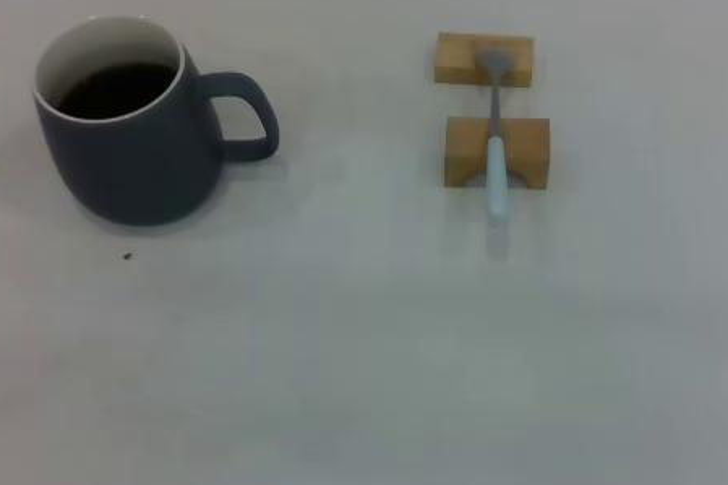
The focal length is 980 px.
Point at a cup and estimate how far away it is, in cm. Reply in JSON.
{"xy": [140, 150], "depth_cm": 52.1}
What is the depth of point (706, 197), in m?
0.580
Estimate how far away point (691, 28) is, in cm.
64.8
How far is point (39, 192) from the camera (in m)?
0.574
